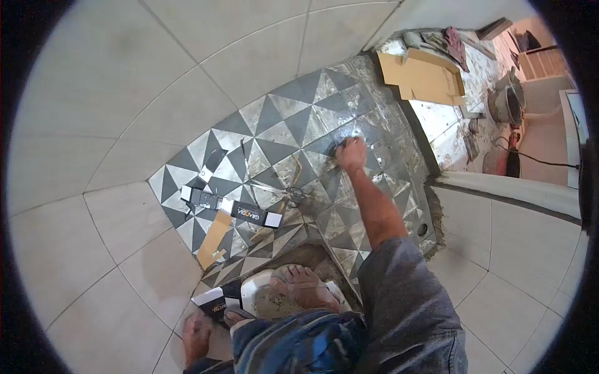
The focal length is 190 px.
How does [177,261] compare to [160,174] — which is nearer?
[177,261]

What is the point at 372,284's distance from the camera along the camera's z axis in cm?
25.4

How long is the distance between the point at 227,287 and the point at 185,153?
1.704 ft

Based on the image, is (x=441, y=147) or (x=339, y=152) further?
(x=441, y=147)

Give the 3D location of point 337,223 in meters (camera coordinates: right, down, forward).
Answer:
(0.143, 0.141, 0.756)

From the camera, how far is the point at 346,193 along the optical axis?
0.734m

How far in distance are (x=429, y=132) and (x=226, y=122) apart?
32.55 inches

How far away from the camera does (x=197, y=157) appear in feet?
2.137

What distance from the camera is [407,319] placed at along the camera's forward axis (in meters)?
0.148

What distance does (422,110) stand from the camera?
0.646 metres

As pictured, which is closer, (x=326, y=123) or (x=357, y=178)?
(x=357, y=178)

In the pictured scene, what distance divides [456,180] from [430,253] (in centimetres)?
40.2

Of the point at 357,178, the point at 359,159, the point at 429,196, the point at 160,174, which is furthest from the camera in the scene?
the point at 429,196

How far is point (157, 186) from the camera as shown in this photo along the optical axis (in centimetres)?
64.3

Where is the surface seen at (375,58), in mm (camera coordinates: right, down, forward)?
(329, -580, 669)

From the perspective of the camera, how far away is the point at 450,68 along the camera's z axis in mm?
612

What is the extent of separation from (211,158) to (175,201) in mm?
245

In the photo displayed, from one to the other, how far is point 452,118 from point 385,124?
1.263ft

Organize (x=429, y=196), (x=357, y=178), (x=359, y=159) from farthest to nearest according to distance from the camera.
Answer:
(x=429, y=196) > (x=359, y=159) > (x=357, y=178)

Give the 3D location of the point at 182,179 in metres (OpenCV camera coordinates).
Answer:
(-0.472, -0.032, 0.655)

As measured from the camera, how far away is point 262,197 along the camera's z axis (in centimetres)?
70.2

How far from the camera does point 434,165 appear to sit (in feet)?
2.348

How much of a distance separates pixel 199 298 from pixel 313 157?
0.668 metres
